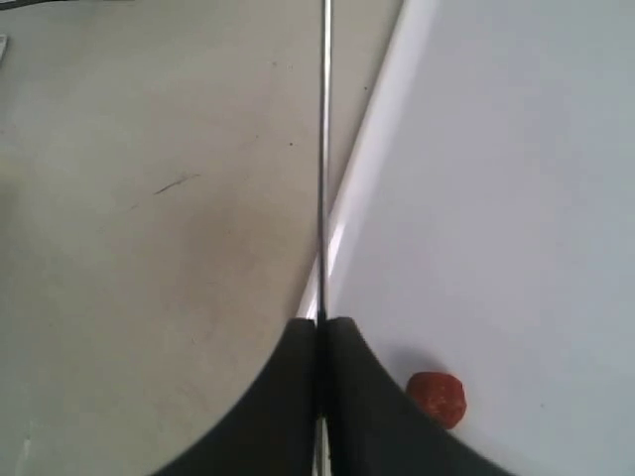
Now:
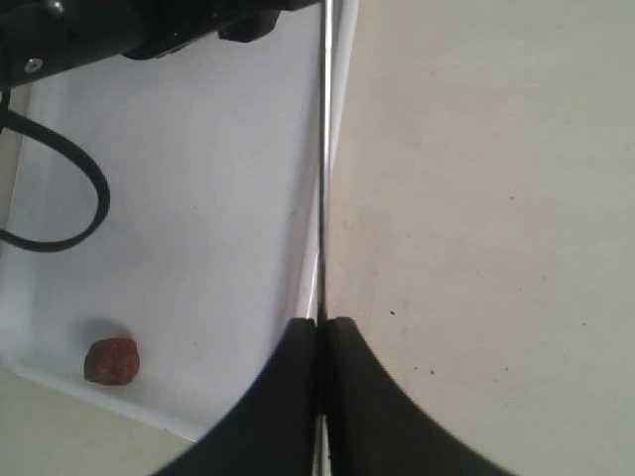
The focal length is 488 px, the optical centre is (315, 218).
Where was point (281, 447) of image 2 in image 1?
on the gripper
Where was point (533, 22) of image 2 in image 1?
out of view
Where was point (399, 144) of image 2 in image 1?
out of view
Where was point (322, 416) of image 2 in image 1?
on the gripper
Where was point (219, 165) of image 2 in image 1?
[601, 197]
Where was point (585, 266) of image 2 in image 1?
out of view
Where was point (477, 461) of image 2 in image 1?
on the gripper
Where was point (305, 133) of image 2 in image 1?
out of view
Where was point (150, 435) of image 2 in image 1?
out of view
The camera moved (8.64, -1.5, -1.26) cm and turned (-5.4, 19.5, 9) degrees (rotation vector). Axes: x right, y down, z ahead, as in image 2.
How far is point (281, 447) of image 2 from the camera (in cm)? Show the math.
Match in image 1: it moves with the camera, so can't triangulate
Estimated depth ≈ 6.7 cm
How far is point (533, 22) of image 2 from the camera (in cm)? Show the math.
Match in image 1: out of view, so can't triangulate
Estimated depth ≈ 19.1 cm
